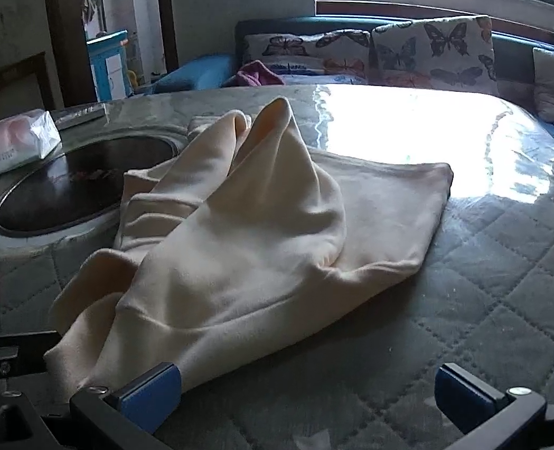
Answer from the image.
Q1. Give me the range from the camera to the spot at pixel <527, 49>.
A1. approximately 161.6 cm

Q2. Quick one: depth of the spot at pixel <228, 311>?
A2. approximately 18.9 cm

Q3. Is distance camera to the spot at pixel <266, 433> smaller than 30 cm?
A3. yes

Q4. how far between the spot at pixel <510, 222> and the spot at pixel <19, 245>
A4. approximately 42.9 cm

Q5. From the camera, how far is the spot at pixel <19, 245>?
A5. approximately 30.8 cm

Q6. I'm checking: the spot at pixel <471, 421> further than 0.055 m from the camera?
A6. yes

